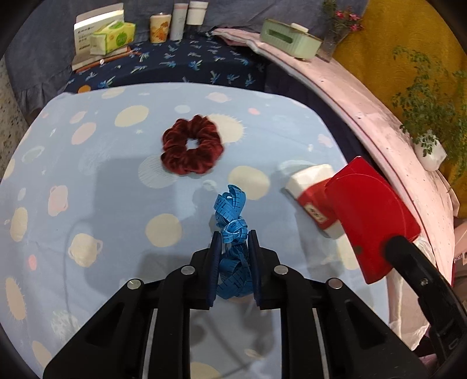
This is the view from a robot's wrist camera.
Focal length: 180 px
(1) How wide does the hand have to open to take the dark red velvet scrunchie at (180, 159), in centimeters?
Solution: 6.4cm
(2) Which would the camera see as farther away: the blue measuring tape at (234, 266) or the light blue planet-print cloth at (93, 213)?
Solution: The light blue planet-print cloth
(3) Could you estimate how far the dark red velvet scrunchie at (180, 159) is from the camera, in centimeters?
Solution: 17.5cm
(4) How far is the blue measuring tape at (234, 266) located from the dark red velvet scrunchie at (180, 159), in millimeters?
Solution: 117mm
